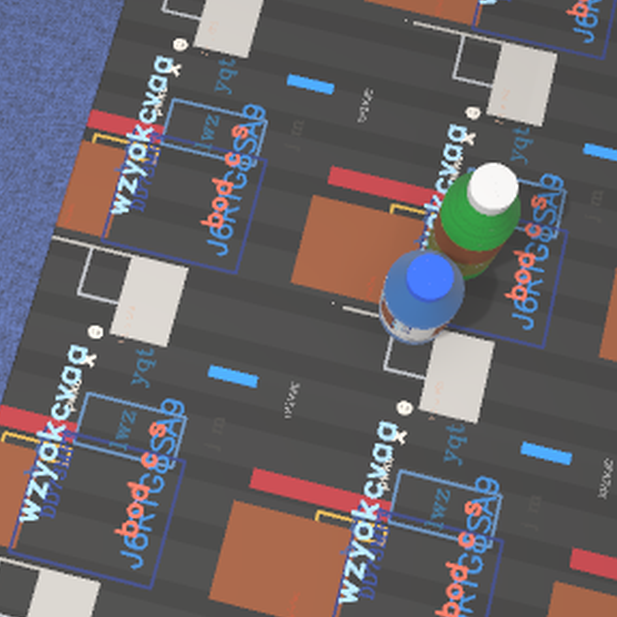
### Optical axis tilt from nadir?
11°.

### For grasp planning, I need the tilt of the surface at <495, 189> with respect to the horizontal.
0°.

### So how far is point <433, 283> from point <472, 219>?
4.8 cm.

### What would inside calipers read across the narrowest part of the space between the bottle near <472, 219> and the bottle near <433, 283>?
0.8 cm.

